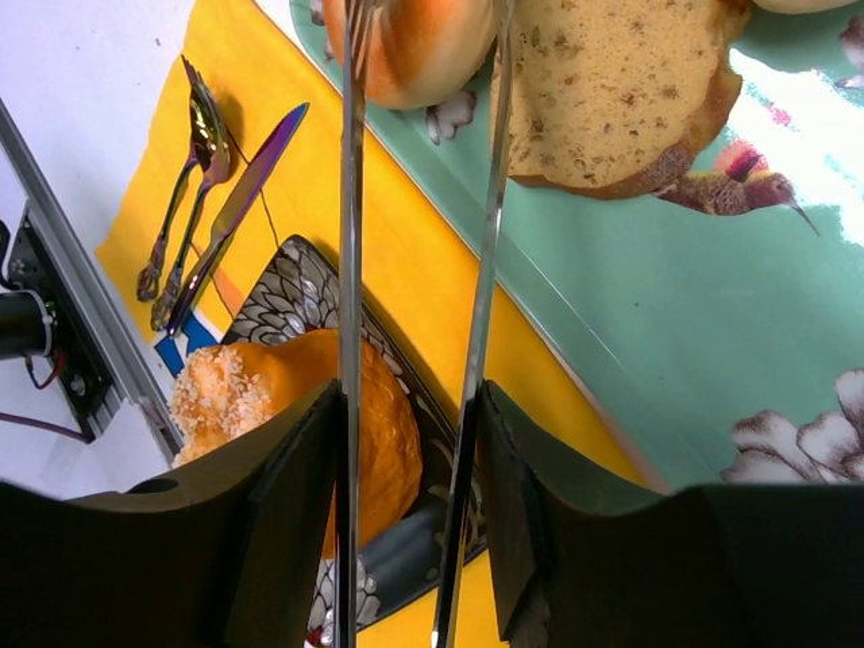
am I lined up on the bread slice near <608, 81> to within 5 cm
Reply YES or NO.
NO.
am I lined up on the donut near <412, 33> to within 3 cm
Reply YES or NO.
NO.
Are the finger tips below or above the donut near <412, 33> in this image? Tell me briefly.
In the image, the finger tips are below the donut near <412, 33>.
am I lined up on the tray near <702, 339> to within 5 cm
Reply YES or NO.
NO.
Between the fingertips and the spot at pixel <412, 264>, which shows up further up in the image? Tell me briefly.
The spot at pixel <412, 264> is further up in the image.
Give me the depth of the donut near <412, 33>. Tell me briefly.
Roughly 19.7 cm from the viewpoint.
